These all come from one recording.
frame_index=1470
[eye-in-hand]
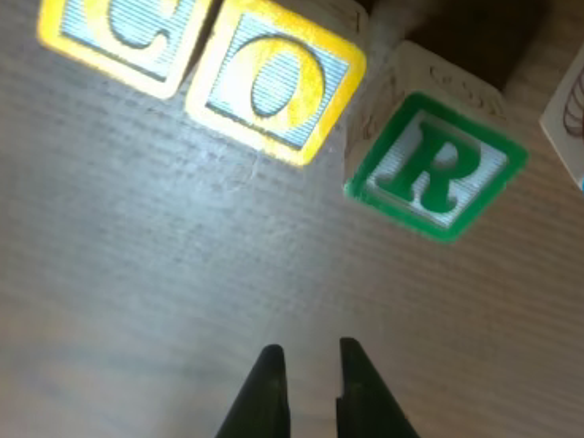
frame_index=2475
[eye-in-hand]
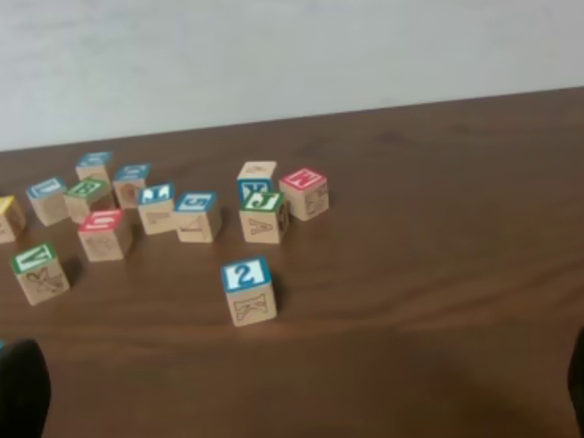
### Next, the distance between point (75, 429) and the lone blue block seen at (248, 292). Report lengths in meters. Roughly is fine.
roughly 0.12 m

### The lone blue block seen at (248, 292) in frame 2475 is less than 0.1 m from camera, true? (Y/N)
N

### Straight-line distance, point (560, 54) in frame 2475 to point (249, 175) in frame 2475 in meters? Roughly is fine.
roughly 0.41 m

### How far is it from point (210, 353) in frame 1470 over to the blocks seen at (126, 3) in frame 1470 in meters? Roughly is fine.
roughly 0.15 m

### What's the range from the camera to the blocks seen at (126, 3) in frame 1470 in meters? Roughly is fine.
roughly 0.10 m

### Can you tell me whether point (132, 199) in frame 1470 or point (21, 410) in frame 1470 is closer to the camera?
point (132, 199) in frame 1470

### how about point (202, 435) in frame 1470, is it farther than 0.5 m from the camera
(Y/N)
N

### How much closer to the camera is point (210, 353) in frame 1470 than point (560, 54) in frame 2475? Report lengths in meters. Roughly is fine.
0.38 m

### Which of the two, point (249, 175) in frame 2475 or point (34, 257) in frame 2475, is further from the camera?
point (249, 175) in frame 2475

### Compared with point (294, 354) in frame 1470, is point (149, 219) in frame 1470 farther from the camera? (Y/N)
N

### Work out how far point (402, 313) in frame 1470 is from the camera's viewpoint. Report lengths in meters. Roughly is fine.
roughly 0.18 m

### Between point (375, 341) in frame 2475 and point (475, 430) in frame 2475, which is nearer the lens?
point (475, 430) in frame 2475

